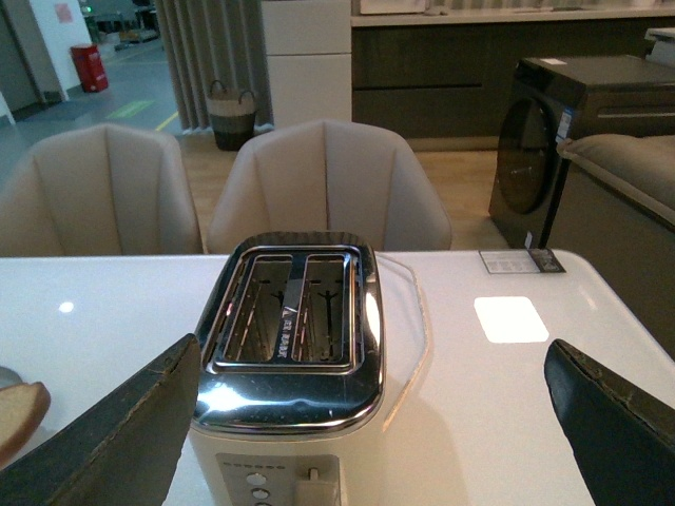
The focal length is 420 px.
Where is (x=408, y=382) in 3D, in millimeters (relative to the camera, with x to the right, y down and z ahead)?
(89, 157, 529)

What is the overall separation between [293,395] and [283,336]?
6.0 cm

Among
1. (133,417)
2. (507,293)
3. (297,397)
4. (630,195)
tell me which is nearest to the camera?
(133,417)

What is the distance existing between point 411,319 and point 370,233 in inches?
13.60

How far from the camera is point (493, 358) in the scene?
56.9cm

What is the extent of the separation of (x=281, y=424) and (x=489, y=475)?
282 millimetres

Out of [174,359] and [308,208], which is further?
[308,208]

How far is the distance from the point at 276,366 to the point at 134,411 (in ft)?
0.79

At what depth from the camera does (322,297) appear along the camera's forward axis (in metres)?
0.46

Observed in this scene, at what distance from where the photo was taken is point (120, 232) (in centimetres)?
99.5

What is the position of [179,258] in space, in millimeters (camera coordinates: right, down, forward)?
(-302, 1, 801)

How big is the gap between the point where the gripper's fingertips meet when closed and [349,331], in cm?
24.0

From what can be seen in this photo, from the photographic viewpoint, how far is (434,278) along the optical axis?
0.72m

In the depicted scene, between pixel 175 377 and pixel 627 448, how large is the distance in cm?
8.6

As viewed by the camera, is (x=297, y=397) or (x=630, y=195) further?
(x=630, y=195)

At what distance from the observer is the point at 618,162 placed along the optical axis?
134.2 centimetres

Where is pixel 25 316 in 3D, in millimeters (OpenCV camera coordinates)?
(-494, 93, 658)

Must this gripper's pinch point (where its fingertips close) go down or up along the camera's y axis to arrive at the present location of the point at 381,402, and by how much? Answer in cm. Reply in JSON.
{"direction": "down", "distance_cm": 7.9}

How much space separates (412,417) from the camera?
1.622 feet

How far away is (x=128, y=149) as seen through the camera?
0.94m

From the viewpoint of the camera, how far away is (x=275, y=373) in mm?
302

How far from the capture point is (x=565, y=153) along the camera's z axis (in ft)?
5.16

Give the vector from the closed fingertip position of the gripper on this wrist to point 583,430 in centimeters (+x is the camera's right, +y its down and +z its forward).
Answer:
(4.3, 1.3, -1.4)

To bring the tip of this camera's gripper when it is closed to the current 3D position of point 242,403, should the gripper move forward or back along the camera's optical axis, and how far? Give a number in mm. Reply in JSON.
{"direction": "forward", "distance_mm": 183}

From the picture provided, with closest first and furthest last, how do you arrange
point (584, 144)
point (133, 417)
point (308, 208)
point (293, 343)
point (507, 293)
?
point (133, 417) → point (293, 343) → point (507, 293) → point (308, 208) → point (584, 144)

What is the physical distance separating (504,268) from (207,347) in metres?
0.57

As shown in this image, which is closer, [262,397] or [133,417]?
[133,417]
